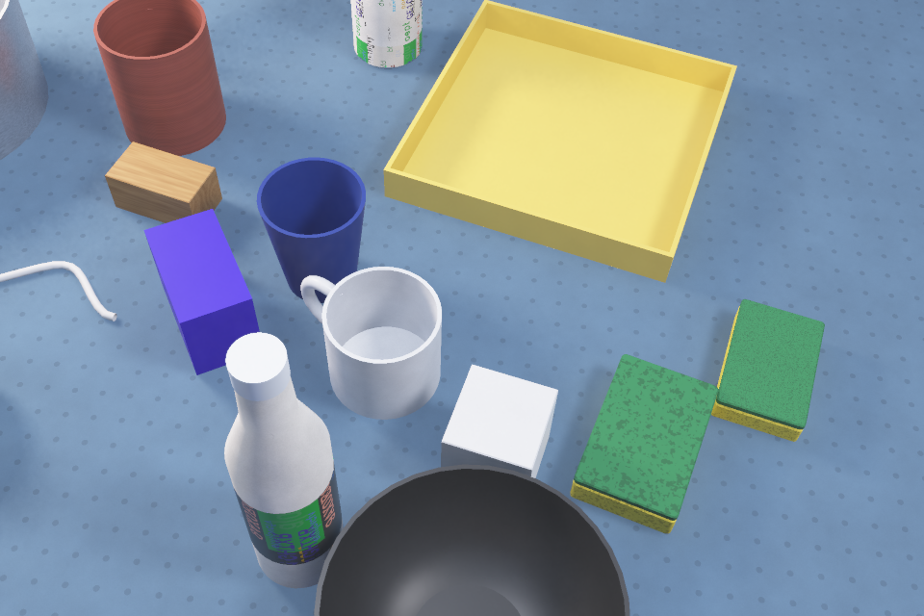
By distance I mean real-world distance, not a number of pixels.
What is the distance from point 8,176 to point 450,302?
15.90 inches

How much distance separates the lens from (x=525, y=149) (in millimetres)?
919

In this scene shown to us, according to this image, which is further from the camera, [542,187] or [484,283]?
[542,187]

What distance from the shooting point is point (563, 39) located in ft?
3.262

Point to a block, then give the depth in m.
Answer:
(162, 184), 0.832 m

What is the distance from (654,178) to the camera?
2.962 ft

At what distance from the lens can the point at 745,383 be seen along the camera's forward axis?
29.66 inches

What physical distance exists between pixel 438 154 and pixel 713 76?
0.902 ft

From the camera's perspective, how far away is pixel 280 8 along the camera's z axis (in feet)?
3.382

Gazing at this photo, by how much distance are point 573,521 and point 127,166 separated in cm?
46.9

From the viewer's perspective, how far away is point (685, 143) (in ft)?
3.050

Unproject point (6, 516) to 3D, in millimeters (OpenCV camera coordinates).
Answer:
(-312, 142, 700)

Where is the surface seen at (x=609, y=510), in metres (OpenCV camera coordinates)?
(0.103, 0.141, 0.712)

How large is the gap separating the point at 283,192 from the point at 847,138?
0.522 m

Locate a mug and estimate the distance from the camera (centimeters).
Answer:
[379,331], 79.5 centimeters

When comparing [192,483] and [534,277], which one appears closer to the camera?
[192,483]

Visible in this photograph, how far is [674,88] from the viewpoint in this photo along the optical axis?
0.974 metres

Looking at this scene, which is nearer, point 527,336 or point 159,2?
point 527,336

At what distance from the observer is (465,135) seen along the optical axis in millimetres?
927
